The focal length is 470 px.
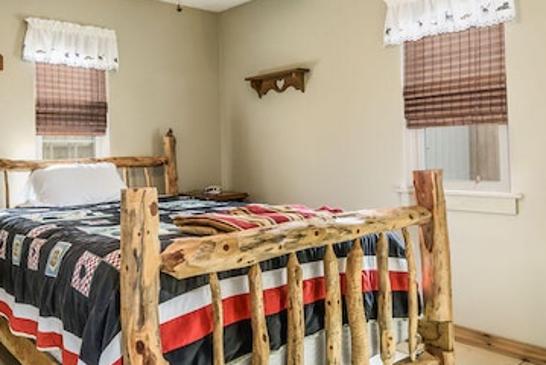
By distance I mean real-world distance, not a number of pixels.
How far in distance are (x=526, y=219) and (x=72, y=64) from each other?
327 cm

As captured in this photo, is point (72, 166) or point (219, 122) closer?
point (72, 166)

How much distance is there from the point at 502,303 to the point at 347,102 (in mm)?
1671

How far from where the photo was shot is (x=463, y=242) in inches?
128

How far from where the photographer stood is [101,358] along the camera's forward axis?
1.46 m

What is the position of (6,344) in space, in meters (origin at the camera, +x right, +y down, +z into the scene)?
(-1.42, 0.87, 2.33)

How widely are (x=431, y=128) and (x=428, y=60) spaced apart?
46 centimetres

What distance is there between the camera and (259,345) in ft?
5.45

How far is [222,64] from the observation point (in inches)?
184

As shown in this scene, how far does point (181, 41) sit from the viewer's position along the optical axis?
4360 mm

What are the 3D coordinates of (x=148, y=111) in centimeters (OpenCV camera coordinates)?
(-112, -64, 409)

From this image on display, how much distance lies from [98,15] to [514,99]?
3.05 meters

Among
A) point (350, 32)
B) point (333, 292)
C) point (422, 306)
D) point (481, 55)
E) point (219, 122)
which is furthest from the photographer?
point (219, 122)

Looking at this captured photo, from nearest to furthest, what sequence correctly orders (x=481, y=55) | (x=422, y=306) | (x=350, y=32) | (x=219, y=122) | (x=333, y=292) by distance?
(x=333, y=292), (x=422, y=306), (x=481, y=55), (x=350, y=32), (x=219, y=122)

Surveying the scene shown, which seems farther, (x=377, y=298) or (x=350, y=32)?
(x=350, y=32)

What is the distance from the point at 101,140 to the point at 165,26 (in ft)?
4.07

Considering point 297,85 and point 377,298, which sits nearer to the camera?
point 377,298

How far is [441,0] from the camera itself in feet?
10.5

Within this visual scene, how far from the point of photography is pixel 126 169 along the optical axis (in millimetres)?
3873

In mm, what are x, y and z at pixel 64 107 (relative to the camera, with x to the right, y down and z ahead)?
(-1660, -602, 3530)

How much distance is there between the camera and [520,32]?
2.96 metres

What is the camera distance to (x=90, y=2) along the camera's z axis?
367cm

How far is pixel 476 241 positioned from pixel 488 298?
1.16ft
